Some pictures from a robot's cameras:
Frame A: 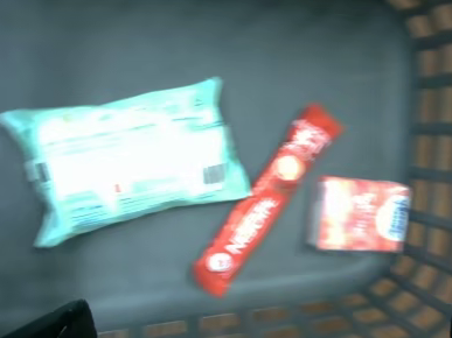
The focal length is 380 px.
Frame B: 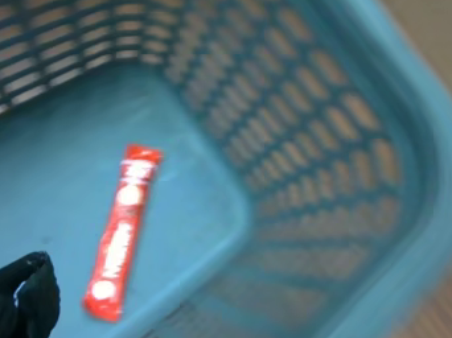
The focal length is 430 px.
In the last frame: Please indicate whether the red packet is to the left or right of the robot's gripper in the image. left
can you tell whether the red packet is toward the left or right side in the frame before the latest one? right
